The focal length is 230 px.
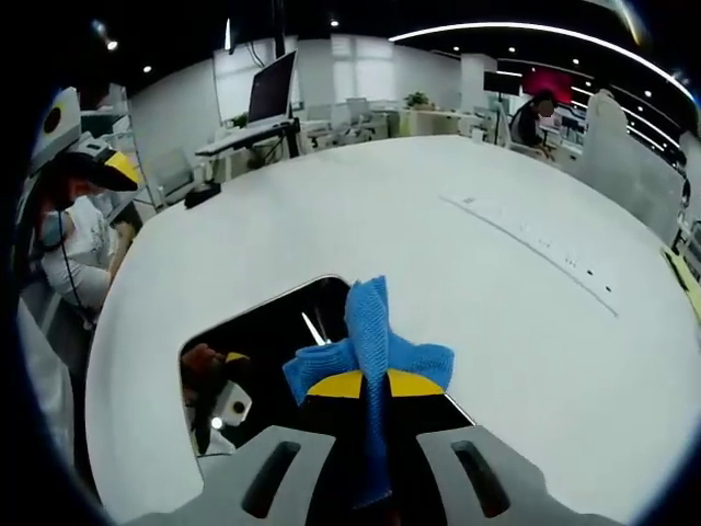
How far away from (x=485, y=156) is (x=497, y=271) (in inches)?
21.12

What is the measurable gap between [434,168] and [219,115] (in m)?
4.582

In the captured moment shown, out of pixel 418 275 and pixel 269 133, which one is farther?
pixel 269 133

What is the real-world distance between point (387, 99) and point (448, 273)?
17.398 ft

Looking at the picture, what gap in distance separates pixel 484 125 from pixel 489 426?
4488 millimetres

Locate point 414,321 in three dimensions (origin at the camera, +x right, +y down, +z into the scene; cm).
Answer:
(3.6, 3.8, 16.1)

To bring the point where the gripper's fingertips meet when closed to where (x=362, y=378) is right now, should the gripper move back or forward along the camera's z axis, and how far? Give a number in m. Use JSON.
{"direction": "back", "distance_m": 0.031}

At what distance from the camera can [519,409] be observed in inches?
3.92

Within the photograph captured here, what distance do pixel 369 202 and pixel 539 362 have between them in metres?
0.277

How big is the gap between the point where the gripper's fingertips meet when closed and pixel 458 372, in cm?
4.9

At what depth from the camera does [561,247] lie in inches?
8.50

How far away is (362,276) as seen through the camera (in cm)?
20.0

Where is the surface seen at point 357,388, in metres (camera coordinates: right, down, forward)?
(-0.003, 0.049, 0.085)

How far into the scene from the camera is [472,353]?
13.6 centimetres

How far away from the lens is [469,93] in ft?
12.930

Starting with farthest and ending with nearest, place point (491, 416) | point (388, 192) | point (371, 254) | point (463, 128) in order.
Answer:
point (463, 128) > point (388, 192) > point (371, 254) > point (491, 416)

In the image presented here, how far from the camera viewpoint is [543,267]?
191 millimetres

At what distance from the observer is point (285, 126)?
0.540 m

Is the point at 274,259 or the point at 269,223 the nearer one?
the point at 274,259

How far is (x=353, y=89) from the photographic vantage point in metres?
3.659

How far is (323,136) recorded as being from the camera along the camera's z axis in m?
3.647

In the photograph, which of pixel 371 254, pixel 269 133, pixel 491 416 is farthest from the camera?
pixel 269 133

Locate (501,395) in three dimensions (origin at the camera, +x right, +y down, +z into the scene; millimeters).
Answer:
(85, 79, 110)

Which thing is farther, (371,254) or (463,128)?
(463,128)

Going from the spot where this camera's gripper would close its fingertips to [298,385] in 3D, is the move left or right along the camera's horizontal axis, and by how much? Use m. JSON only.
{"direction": "left", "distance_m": 0.048}

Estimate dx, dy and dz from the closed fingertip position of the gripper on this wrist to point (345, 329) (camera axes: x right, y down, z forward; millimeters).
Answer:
(-24, -14, 27)

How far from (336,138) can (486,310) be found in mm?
4399
